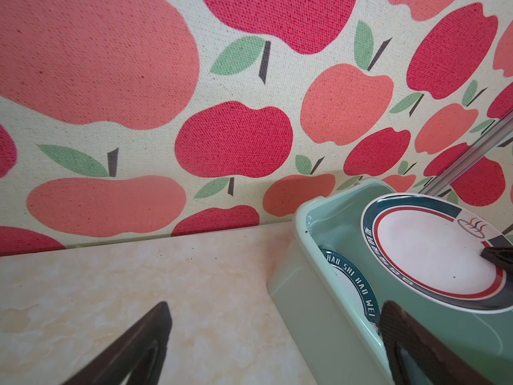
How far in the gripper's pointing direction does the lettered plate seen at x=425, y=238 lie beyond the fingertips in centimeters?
17.5 cm.
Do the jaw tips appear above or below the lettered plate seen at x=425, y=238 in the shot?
Below.
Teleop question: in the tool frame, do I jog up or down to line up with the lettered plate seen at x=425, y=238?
Down.
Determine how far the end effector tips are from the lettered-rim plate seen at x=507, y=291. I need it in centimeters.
28.8 cm.
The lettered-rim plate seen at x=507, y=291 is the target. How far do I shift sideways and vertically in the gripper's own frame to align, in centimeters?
Right: 24.9 cm; down: 10.8 cm.
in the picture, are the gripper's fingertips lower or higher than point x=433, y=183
Lower.
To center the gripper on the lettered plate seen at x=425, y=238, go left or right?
Right.
